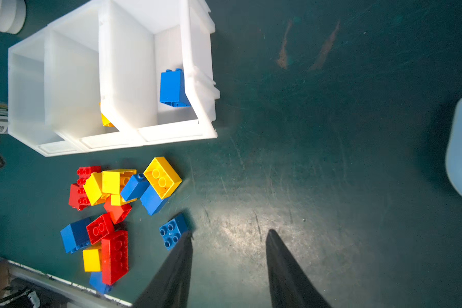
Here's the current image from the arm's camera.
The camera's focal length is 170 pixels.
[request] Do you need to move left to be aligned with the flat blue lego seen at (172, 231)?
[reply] Yes.
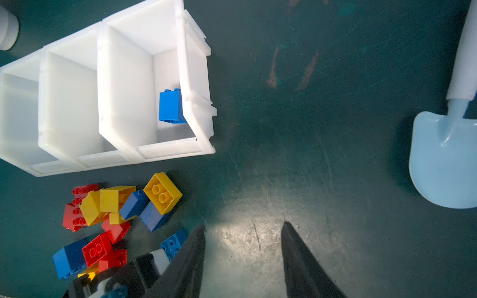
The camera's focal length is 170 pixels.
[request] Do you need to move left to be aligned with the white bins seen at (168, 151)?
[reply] Yes.
